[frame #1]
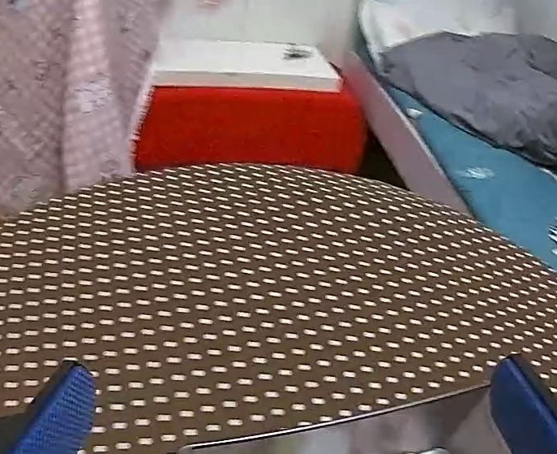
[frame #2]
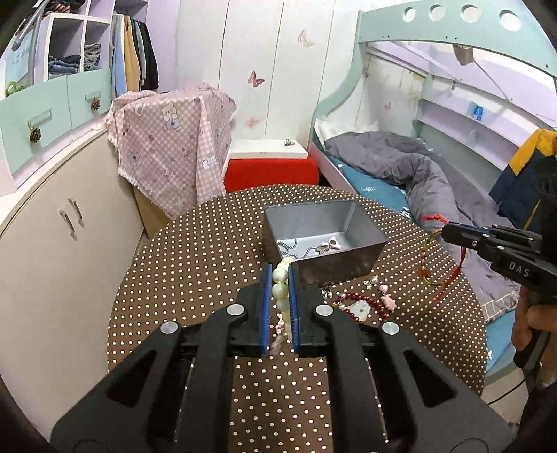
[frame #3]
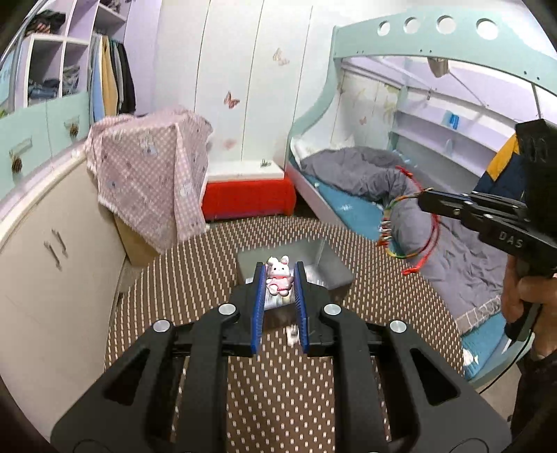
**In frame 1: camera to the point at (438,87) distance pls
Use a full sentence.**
The point at (438,87) has a depth from the camera of 126.8 cm.

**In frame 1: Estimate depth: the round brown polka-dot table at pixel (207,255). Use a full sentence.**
The z-distance from the camera to the round brown polka-dot table at pixel (207,255) is 33.6 cm.

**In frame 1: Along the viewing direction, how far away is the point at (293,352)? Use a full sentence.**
The point at (293,352) has a depth from the camera of 28.3 cm.

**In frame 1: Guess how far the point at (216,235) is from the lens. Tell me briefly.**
The depth at the point at (216,235) is 35.4 cm.

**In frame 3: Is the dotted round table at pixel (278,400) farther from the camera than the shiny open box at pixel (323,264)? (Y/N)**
N

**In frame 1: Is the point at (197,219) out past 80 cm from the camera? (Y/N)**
N

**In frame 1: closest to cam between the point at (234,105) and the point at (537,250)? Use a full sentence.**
Between the point at (234,105) and the point at (537,250), the one that comes first in depth is the point at (537,250).

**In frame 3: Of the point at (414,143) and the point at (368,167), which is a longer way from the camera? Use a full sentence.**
In terms of distance to the camera, between the point at (414,143) and the point at (368,167) the larger belongs to the point at (414,143).

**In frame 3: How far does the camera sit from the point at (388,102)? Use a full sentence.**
In camera coordinates, the point at (388,102) has a depth of 171.8 cm.

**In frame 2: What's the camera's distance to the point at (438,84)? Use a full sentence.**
Relative to the camera, the point at (438,84) sits at a depth of 134.0 cm.

